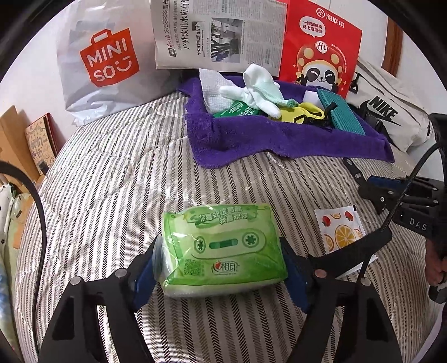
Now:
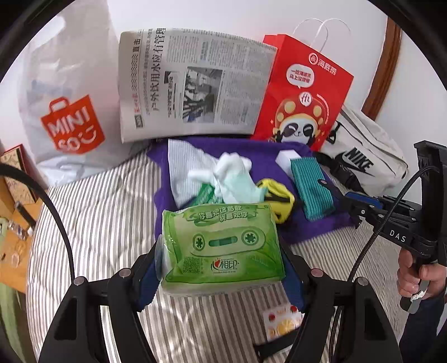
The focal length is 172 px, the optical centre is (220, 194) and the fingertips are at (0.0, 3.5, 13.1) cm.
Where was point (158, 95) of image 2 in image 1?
[188, 39]
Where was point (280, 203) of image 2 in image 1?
[313, 114]
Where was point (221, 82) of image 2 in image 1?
[243, 29]
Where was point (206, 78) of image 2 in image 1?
[229, 26]
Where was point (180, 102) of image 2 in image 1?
[208, 45]
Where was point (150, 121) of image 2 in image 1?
[182, 54]
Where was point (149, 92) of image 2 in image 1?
[179, 35]
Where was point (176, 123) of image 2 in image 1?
[205, 60]
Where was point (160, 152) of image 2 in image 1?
[192, 82]
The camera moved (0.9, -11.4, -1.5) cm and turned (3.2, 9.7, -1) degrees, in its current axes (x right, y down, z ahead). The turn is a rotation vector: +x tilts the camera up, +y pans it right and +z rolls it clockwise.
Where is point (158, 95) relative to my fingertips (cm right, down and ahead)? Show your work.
Match in image 1: (188, 39)
Lens distortion: too large to triangulate
Depth ≈ 23.1 cm
Right of the camera ≈ -10.0 cm
Down from the camera ≈ -15.8 cm
Offset = (right, down, depth) − fingertips = (-10.0, -15.8, 23.1) − (0.0, 3.5, 13.1) = (-10.0, -19.3, 10.0) cm
Between the fingers? no
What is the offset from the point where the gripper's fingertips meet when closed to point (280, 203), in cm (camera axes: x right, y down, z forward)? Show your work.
Match in image 1: (313, 114)
Lens distortion: too large to triangulate
Depth ≈ 24.1 cm
Right of the camera ≈ 8.8 cm
Down from the camera ≈ 1.3 cm
Offset = (right, down, depth) − fingertips = (8.8, 1.3, 24.1) − (0.0, 3.5, 13.1) = (8.8, -2.2, 11.0) cm
Between the fingers? no
